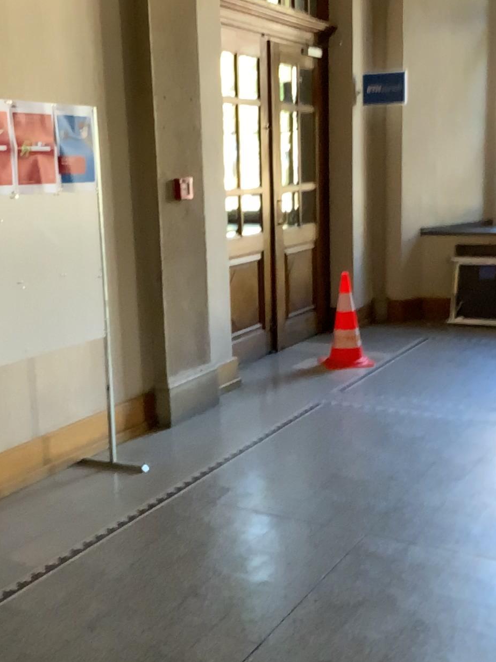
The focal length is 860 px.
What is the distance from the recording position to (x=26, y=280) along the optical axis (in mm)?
4098

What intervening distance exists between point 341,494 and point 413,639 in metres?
1.34

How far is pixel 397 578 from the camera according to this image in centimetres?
340

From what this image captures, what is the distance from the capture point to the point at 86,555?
3.69 m

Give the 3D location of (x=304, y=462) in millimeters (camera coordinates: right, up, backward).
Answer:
(310, -715, -4738)

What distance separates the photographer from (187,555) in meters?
3.67

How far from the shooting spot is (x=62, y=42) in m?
4.60

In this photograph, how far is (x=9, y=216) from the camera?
13.0ft

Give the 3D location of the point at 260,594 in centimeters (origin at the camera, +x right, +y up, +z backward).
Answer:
(5, -100, -331)

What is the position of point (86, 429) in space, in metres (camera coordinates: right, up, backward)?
(-0.93, -0.57, -4.98)

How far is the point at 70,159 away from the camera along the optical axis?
4333 mm

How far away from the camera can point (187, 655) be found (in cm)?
291

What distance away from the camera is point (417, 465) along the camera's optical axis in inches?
183
